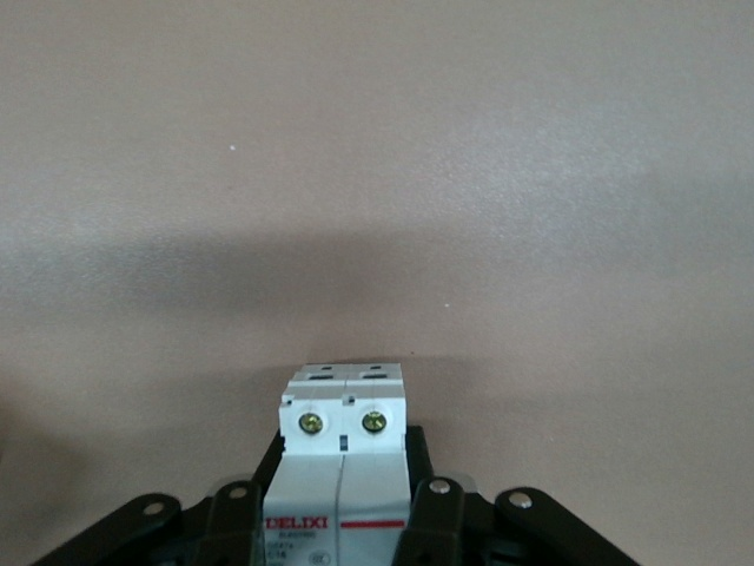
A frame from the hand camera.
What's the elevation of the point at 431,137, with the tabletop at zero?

around 0.0 cm

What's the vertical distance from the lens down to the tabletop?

around 16.4 cm

